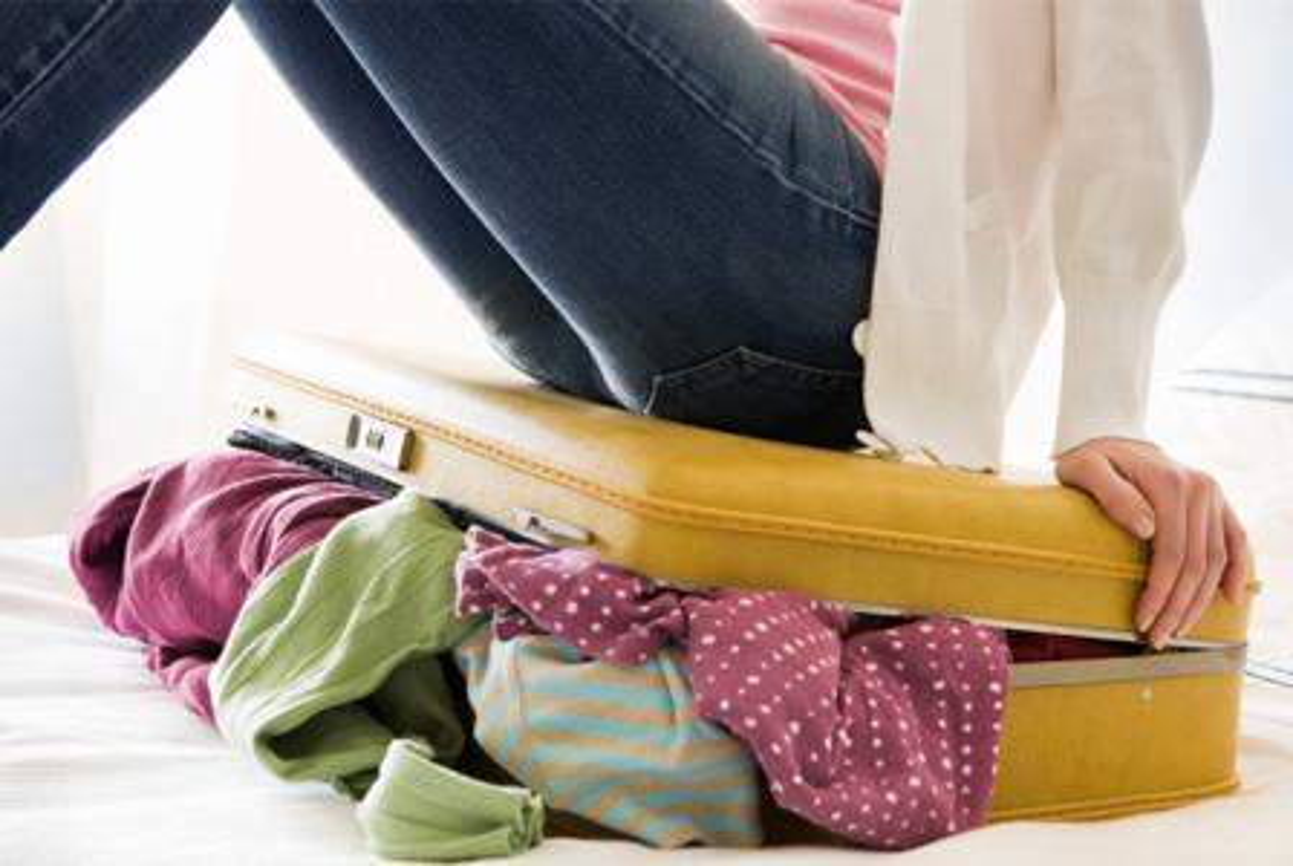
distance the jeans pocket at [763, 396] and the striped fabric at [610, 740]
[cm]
37.5 centimeters.

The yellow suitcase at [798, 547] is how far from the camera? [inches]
53.8 inches.

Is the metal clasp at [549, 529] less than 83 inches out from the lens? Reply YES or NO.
YES.

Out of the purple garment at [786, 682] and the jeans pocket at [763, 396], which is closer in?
The purple garment.

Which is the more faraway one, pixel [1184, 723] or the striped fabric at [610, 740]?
Pixel [1184, 723].

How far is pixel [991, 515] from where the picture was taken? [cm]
142.3 centimeters.

